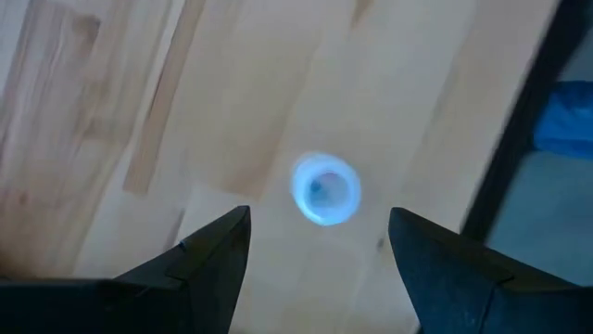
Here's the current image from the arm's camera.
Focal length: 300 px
What forward distance along the approach axis separates the fingertips from the white cap at (325, 189)? (Unit: mm) Just the number. -> 104
